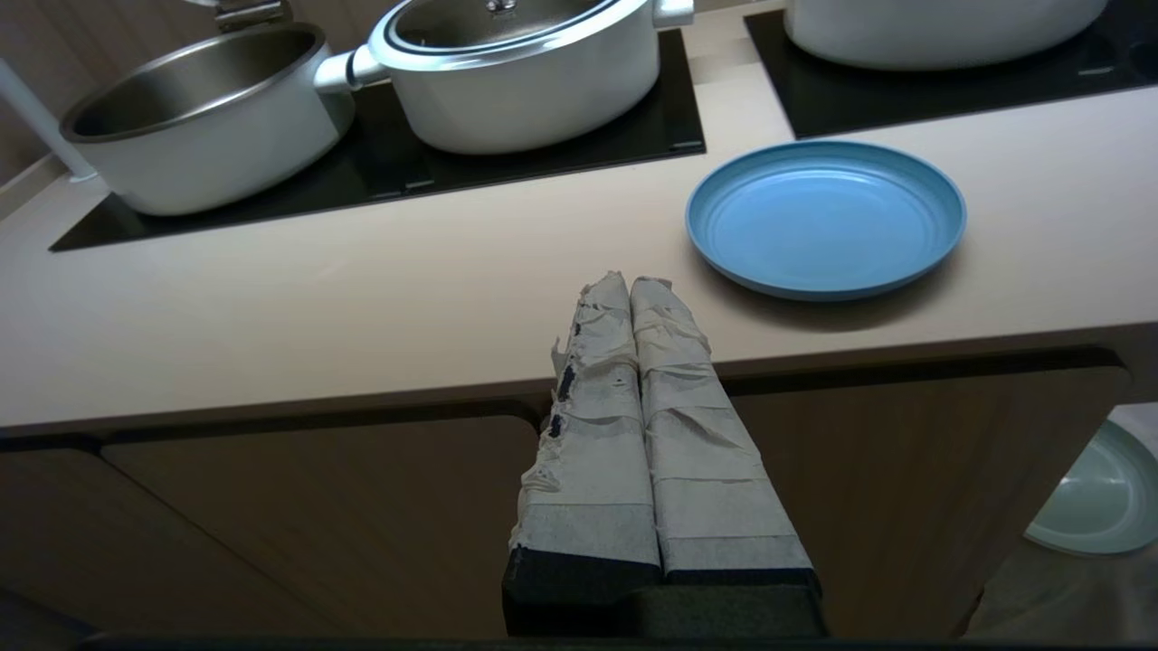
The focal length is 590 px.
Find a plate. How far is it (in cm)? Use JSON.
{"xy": [826, 214], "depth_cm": 46.8}
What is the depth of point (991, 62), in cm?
56.8
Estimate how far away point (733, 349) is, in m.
0.40
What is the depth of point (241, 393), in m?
0.47
